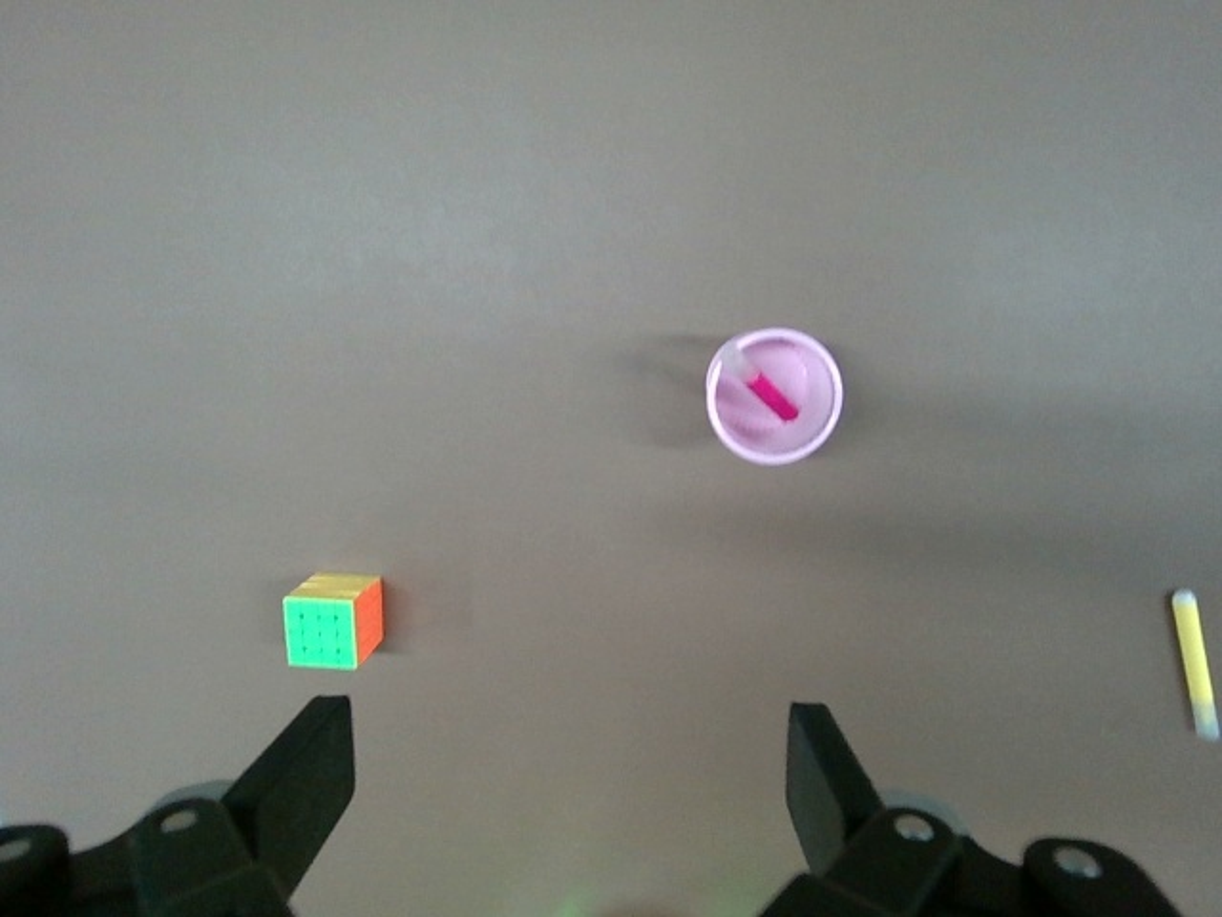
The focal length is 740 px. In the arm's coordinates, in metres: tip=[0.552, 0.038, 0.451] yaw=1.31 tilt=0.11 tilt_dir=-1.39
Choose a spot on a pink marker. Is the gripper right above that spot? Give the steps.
Pink marker: at (736, 363)
Where the gripper would land: (657, 468)
Gap right in the image ≈ 0.057 m
Gap up in the image ≈ 0.084 m
Image right, in the arm's axes = (cos(yaw), sin(yaw)) = (cos(1.31), sin(1.31)) = (0.258, 0.966)
Image up, in the arm's axes = (-sin(yaw), cos(yaw)) = (-0.966, 0.258)
Move = gap right * image right + gap up * image up = 0.057 * (0.258, 0.966) + 0.084 * (-0.966, 0.258) = (-0.066, 0.077) m
New position = tip + move = (0.552, 0.038) + (-0.066, 0.077) = (0.486, 0.115) m
Distance to move = sqrt((-0.066)^2 + 0.077^2) = 0.101 m
Lined up (within 0.02 m)? 0.101 >= 0.02, so no
